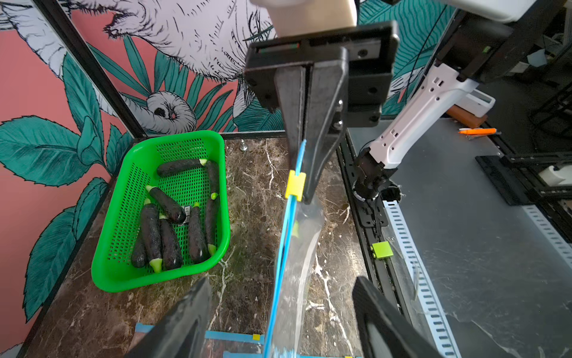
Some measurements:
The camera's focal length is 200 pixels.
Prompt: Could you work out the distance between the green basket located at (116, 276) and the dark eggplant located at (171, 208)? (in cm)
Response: 16.6

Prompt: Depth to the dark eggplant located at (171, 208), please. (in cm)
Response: 51.5

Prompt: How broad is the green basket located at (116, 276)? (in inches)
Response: 10.6

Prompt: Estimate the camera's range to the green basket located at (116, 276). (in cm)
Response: 40.8

